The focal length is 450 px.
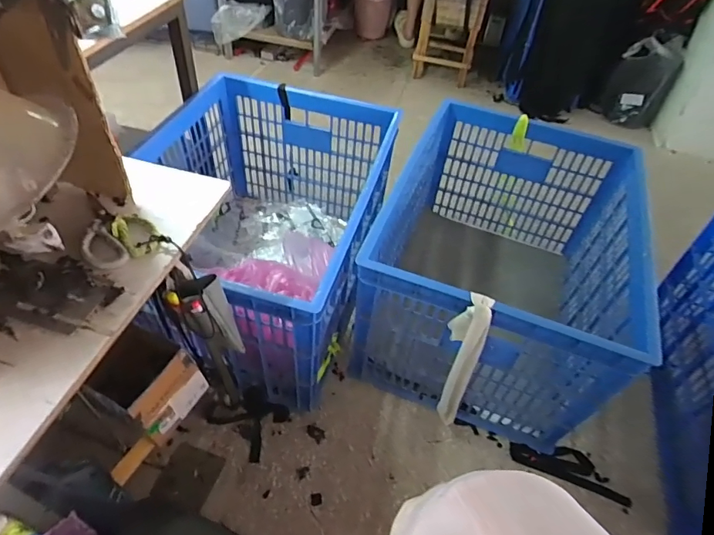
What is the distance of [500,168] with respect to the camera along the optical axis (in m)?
1.53

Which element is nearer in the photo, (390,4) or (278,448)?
(278,448)

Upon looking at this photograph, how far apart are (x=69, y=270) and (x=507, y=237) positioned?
56.12 inches

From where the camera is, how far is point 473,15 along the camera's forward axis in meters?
2.10

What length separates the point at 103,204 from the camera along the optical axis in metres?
0.73

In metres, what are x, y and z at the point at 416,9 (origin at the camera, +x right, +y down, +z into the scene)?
(0.309, -1.332, 2.332)

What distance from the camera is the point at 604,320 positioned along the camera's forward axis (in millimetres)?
1160

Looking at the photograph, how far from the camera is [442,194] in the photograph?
1.69 m

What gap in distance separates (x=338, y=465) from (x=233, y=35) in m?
2.14

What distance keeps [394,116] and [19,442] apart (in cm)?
117.8

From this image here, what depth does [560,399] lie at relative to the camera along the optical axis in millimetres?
1064

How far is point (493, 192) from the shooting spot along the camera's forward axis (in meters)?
1.61

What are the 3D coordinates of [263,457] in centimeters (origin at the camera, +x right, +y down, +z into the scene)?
(-23.7, 48.0, 114.1)

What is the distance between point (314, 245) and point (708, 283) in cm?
120.5

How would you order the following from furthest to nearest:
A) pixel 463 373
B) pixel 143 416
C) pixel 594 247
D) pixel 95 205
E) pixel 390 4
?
pixel 390 4 > pixel 594 247 > pixel 463 373 > pixel 143 416 > pixel 95 205

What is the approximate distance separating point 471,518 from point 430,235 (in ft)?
4.67

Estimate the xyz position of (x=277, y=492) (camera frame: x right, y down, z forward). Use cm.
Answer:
(-19.0, 54.0, 108.5)

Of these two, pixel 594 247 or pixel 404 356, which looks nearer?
pixel 404 356

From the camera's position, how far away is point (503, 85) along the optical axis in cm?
233.8

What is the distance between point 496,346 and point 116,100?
1.93 metres

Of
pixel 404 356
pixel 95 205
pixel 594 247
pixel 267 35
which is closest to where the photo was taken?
pixel 95 205

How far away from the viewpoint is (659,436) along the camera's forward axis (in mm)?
1300
